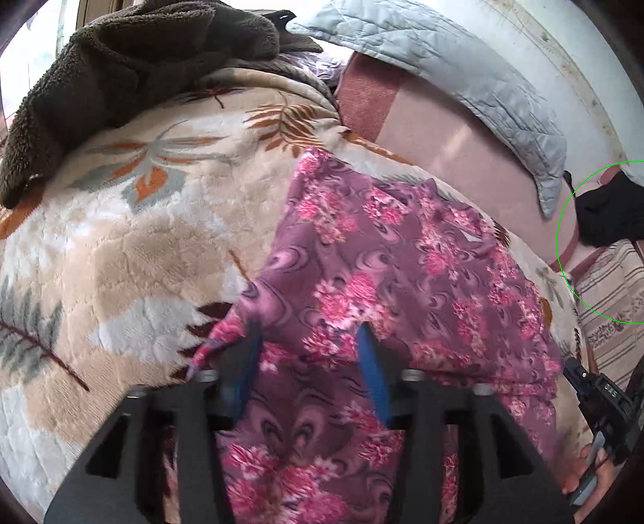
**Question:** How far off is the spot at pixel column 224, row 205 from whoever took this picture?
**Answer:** Approx. 179 millimeters

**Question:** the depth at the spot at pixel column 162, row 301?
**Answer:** Approx. 119 millimeters

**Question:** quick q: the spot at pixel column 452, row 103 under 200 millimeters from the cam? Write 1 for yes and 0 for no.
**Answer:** 0

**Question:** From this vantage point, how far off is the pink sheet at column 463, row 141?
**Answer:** Approx. 365 millimeters

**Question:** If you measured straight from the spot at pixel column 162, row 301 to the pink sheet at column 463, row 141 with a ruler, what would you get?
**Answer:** Approx. 513 millimeters

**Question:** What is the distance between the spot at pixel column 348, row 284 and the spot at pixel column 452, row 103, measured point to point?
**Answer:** Approx. 413 millimeters

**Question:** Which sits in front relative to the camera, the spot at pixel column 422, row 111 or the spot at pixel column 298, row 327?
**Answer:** The spot at pixel column 298, row 327

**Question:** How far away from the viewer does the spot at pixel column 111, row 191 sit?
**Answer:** Approx. 147 millimeters

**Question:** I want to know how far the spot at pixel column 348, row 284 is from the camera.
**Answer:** Approx. 165 millimeters

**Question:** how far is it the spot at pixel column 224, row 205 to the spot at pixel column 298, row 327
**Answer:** Approx. 110 millimeters

